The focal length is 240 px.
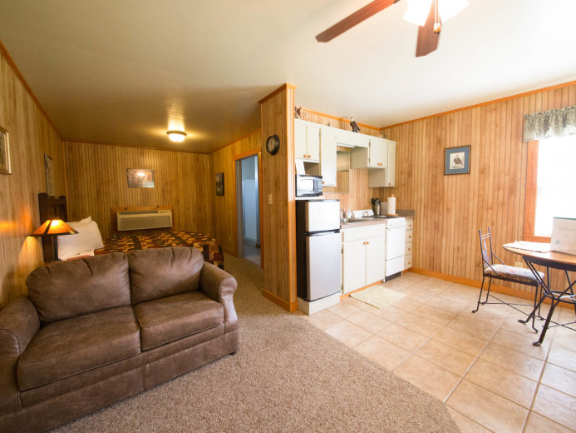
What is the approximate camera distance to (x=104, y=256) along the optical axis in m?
2.02

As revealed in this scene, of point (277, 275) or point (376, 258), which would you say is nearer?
point (277, 275)

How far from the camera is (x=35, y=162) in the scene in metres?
2.53

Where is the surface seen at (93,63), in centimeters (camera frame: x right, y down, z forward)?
(-179, -139, 208)

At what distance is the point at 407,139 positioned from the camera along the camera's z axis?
4332mm

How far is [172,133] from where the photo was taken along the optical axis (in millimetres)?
4111

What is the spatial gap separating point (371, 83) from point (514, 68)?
1.39 meters

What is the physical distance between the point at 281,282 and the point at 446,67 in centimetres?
293

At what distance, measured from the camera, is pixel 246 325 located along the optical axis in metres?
2.55

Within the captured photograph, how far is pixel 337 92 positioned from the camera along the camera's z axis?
117 inches

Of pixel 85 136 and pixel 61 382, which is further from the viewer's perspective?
pixel 85 136

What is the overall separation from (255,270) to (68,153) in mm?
4389

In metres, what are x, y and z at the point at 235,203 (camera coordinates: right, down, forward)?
(-1.20, -0.29, 5.29)

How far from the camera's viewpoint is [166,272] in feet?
7.09

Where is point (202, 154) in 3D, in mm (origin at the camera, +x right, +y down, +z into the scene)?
(-2295, -1633, 6187)

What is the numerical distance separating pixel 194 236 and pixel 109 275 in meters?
2.21

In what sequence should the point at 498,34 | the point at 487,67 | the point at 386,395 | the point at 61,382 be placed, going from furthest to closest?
the point at 487,67, the point at 498,34, the point at 386,395, the point at 61,382

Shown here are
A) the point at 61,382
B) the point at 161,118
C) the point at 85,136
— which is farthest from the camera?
the point at 85,136

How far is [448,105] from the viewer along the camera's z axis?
3.63m

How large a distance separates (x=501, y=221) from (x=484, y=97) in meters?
1.70

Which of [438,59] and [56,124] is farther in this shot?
[56,124]

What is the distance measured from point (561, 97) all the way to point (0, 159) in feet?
18.4

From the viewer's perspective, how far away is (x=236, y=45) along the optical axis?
1.98 metres
